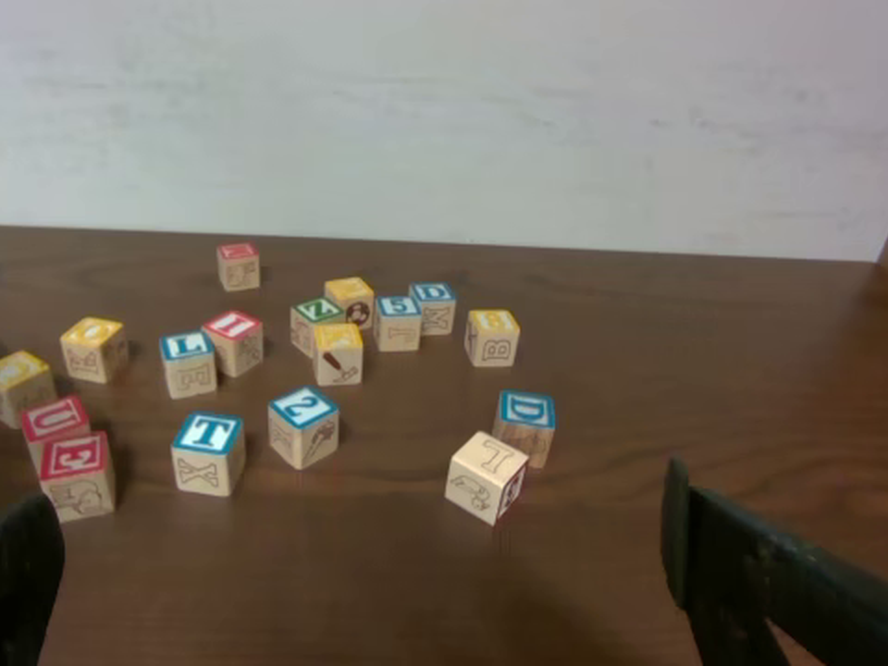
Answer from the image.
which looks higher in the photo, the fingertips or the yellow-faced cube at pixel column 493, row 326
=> The yellow-faced cube at pixel column 493, row 326.
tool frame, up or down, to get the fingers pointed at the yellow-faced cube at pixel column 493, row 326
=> down
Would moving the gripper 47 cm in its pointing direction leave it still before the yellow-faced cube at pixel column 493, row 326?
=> Nope.
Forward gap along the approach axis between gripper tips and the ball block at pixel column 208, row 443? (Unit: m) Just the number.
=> 0.184
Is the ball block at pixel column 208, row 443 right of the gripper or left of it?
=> left
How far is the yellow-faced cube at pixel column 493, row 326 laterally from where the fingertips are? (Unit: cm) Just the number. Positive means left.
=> -9.4
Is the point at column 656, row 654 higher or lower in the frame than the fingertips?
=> Lower.
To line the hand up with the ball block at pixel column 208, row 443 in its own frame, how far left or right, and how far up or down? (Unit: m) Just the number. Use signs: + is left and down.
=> 0.078, 0.109
